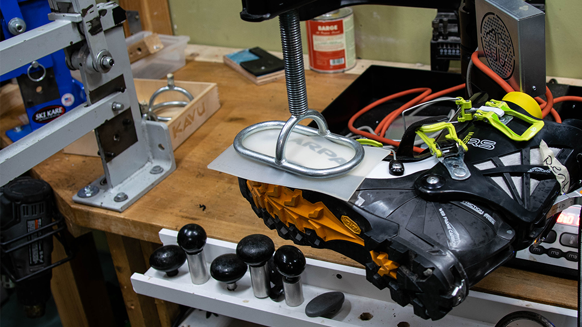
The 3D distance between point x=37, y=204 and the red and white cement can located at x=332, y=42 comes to 0.495 metres.
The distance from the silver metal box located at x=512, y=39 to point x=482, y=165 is 0.207 metres.
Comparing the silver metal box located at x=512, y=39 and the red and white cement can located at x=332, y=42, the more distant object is the red and white cement can.
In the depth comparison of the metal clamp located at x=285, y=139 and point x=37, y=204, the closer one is the metal clamp located at x=285, y=139.
